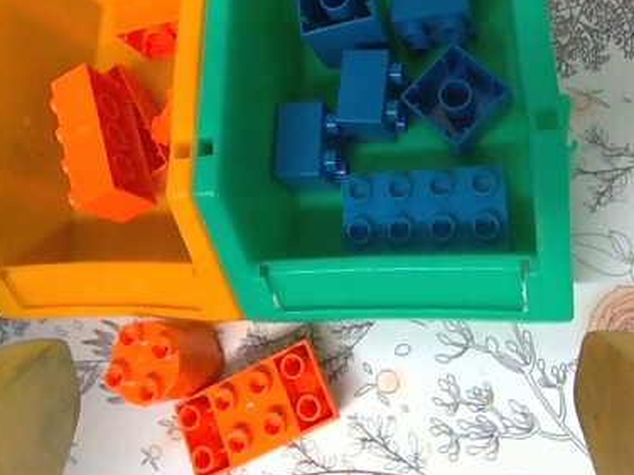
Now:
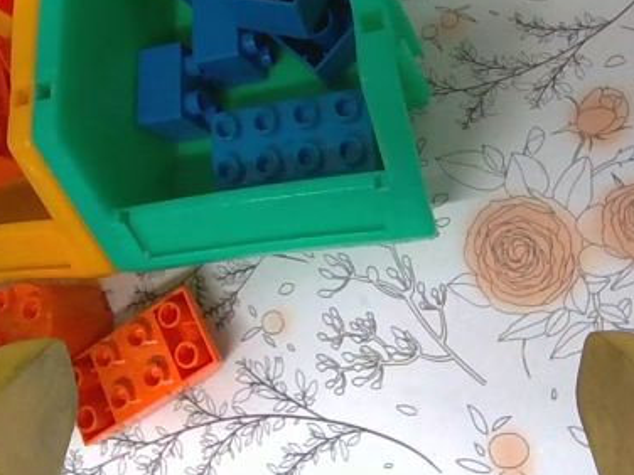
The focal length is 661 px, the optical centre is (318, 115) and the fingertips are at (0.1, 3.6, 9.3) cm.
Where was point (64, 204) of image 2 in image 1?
[209, 253]
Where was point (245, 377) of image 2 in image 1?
[357, 432]
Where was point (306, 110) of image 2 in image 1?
[441, 181]
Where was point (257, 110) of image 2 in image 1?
[391, 176]
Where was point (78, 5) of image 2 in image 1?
[237, 64]
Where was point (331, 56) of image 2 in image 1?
[471, 131]
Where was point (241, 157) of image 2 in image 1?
[374, 220]
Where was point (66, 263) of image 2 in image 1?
[196, 306]
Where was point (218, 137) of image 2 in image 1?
[350, 198]
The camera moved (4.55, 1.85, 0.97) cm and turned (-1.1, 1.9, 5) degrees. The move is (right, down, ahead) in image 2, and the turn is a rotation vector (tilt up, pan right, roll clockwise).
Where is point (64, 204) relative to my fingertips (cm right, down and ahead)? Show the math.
In image 1: (209, 253)
Lens distortion: small
Without the rotation = (209, 253) rotated by (1.1, -1.9, -5) degrees = (199, 251)
Shift in x = 199 − 64 = 135 px
Pixels from centre = 199 − 318 = -119 px
Depth = (focal length × move right − pixels from centre × move ahead) ÷ shift = (661 × 4.55 − (-119) × 0.97) ÷ 135 = (3007.55 − (-115.43)) ÷ 135 = 3122.98 ÷ 135 = 23.1 cm
Right of the camera = (x − centre x) × depth ÷ focal length = (64 − 318) × 23.1 ÷ 661 = -8.9 cm
Down from the camera = (y − centre y) × depth ÷ focal length = (204 − 115) × 23.1 ÷ 661 = 3.1 cm
From the fingertips = (right, down, depth) − fingertips = (-8.9, 3.1, 23.1) − (0.1, 3.6, 9.3) = (-9.0, -0.5, 13.8) cm
Between the fingers? no
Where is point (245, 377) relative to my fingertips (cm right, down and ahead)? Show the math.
In image 1: (357, 432)
Lens distortion: small
Without the rotation = (357, 432) rotated by (1.1, -1.9, -5) degrees = (361, 412)
Shift in x = 361 − 245 = 116 px
Pixels from centre = 361 − 318 = 43 px
Depth = (focal length × move right − pixels from centre × move ahead) ÷ shift = (661 × 4.55 − 43 × 0.97) ÷ 116 = (3007.55 − 41.71) ÷ 116 = 2965.84 ÷ 116 = 25.6 cm
Right of the camera = (x − centre x) × depth ÷ focal length = (245 − 318) × 25.6 ÷ 661 = -2.8 cm
Down from the camera = (y − centre y) × depth ÷ focal length = (377 − 115) × 25.6 ÷ 661 = 10.1 cm
From the fingertips = (right, down, depth) − fingertips = (-2.8, 10.1, 25.6) − (0.1, 3.6, 9.3) = (-2.9, 6.5, 16.3) cm
Between the fingers? no
